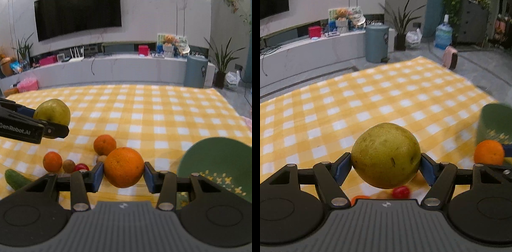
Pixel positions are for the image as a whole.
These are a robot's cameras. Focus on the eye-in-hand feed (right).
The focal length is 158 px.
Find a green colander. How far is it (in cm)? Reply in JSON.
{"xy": [506, 123], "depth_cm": 32.9}
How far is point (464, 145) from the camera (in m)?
0.324
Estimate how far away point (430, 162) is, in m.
0.119
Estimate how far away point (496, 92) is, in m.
1.368
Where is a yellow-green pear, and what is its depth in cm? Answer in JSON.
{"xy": [386, 155], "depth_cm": 12.0}
